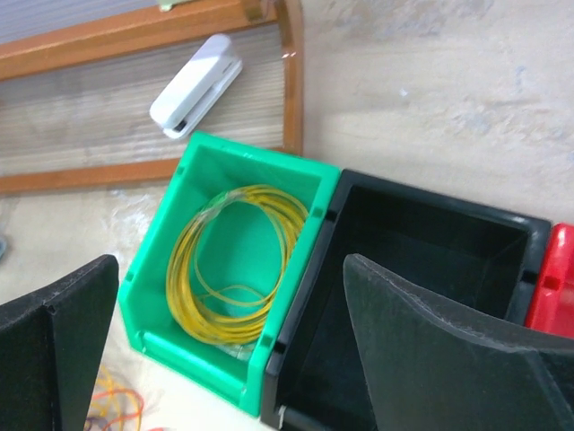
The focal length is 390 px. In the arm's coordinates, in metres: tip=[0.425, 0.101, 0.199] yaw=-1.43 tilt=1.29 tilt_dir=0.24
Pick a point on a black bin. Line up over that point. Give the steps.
Black bin: pixel (463, 247)
Spot straight below the gripper: (289, 306)
Error right in the image ≈ 0.117 m
Error up in the image ≈ 0.044 m
Image right, in the arm's axes = (cos(yaw), sin(yaw)) = (cos(-1.43), sin(-1.43)) = (0.140, -0.990)
Image up, in the arm's axes = (-sin(yaw), cos(yaw)) = (0.990, 0.140)
Move = error right × image right + error up × image up = 0.117 × (0.140, -0.990) + 0.044 × (0.990, 0.140) = (0.060, -0.110) m
New position = tip + move = (0.425, 0.101) + (0.060, -0.110) = (0.485, -0.009) m
Length of the move = √(0.060² + (-0.110)²) = 0.125 m
Lined up before moving (within 0.02 m)? 0.125 ≥ 0.02, so no
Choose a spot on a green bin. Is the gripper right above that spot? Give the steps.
Green bin: pixel (222, 165)
Spot straight below the gripper: (289, 306)
Error right in the image ≈ -0.052 m
Error up in the image ≈ 0.122 m
Image right, in the arm's axes = (cos(yaw), sin(yaw)) = (cos(-1.43), sin(-1.43)) = (0.140, -0.990)
Image up, in the arm's axes = (-sin(yaw), cos(yaw)) = (0.990, 0.140)
Move = error right × image right + error up × image up = -0.052 × (0.140, -0.990) + 0.122 × (0.990, 0.140) = (0.114, 0.069) m
New position = tip + move = (0.425, 0.101) + (0.114, 0.069) = (0.539, 0.170) m
Length of the move = √(0.114² + 0.069²) = 0.133 m
Lined up (within 0.02 m)? 0.133 ≥ 0.02, so no
